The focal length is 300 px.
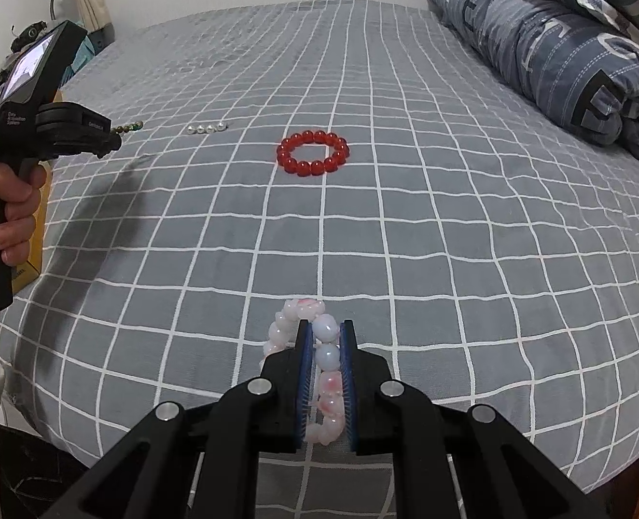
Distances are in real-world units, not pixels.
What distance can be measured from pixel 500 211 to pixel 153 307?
0.309 metres

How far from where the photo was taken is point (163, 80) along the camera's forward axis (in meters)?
0.525

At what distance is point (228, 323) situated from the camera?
188 mm

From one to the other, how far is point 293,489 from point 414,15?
48.25 inches

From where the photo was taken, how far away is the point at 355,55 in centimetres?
55.3

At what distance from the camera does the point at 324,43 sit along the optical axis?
62.1 centimetres

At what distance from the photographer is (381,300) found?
0.198 m

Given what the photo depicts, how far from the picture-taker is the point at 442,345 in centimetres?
17.4

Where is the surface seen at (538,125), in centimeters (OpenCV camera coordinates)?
(36.6, -22.6, 36.0)

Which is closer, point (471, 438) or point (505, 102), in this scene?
point (471, 438)

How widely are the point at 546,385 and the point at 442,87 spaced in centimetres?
49.8

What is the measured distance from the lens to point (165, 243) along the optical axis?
9.07 inches

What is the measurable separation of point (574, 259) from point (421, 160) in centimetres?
18.9

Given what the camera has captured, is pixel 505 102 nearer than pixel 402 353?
No

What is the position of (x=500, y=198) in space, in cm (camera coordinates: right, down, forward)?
(18.0, -6.0, 25.2)

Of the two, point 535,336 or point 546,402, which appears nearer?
point 546,402

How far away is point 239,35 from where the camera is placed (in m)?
0.708

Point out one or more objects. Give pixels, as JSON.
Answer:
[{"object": "folded quilt", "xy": [562, 54]}, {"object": "pale pink bracelet", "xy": [316, 368]}]
